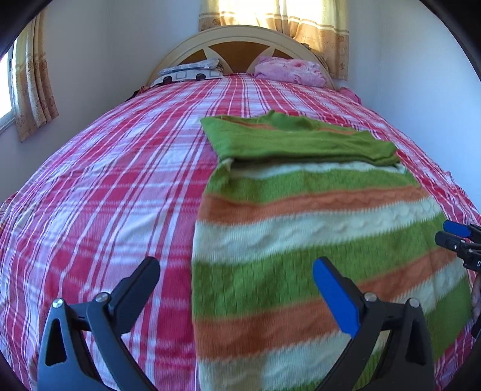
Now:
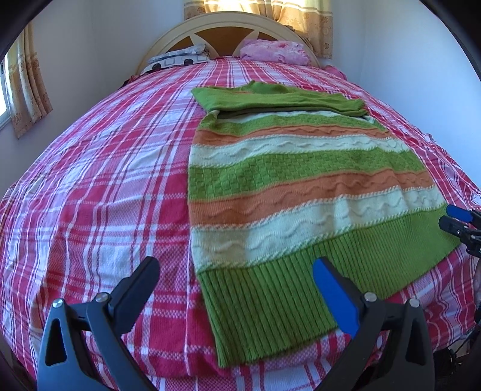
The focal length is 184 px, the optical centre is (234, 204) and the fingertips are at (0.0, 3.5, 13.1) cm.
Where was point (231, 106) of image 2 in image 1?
[249, 153]
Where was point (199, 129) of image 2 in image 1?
[208, 192]
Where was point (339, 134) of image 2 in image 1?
[378, 204]
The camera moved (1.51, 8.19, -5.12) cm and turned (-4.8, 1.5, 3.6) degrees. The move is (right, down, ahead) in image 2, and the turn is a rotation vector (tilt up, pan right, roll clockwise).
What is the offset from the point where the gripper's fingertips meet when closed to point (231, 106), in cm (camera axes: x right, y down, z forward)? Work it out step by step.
Match in image 1: (249, 153)
Lens distortion: too large to triangulate
Depth by eye: about 29.1 cm
Right of the camera: about -0.5 cm
Down from the camera: about -17.4 cm
From the fingertips = (right, down, depth) - fingertips = (-0.5, -17.4, 29.1) - (0.0, 3.5, 13.1) = (-0.5, -20.9, 16.0) cm
Would the fingertips close on that exact spot? no
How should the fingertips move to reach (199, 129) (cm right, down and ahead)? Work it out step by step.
Match in image 1: (208, 192)
Lens distortion: too large to triangulate
Depth by eye: about 24.5 cm
Right of the camera: about -5.0 cm
Down from the camera: about -10.9 cm
From the fingertips = (right, down, depth) - fingertips = (-5.0, -10.9, 24.5) - (0.0, 3.5, 13.1) = (-5.0, -14.4, 11.4) cm
Would the fingertips close on that exact spot? no
